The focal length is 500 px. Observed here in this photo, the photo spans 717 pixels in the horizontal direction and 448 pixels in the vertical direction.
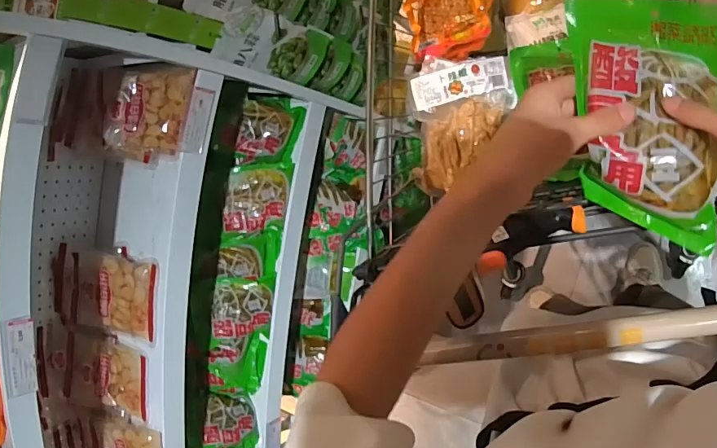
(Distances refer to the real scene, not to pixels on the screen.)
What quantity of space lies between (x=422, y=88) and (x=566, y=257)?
863 millimetres

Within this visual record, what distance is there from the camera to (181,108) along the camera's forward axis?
725mm

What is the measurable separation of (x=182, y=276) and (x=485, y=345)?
50.2cm

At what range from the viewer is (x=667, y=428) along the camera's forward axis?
244 millimetres

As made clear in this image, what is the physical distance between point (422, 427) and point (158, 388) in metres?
1.021

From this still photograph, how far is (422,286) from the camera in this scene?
1.153ft

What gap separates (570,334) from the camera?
0.412 m

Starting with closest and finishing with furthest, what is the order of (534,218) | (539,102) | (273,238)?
(539,102)
(534,218)
(273,238)

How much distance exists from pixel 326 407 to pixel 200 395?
76.4cm

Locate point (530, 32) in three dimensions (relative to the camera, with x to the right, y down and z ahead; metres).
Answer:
(0.249, -0.312, 0.717)

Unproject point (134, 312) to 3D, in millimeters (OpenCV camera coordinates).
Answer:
(-390, 128, 786)

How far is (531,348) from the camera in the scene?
16.77 inches

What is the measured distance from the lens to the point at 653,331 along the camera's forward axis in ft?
1.250

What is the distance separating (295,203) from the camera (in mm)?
980

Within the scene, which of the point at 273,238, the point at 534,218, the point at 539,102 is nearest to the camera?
the point at 539,102

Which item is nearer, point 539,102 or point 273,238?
point 539,102

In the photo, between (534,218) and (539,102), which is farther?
(534,218)

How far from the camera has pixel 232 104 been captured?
0.929 metres

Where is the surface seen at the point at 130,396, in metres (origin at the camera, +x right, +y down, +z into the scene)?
(-0.436, 0.285, 0.818)

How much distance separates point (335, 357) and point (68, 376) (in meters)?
0.702

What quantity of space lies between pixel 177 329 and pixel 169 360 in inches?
2.02

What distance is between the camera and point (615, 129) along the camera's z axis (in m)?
0.328
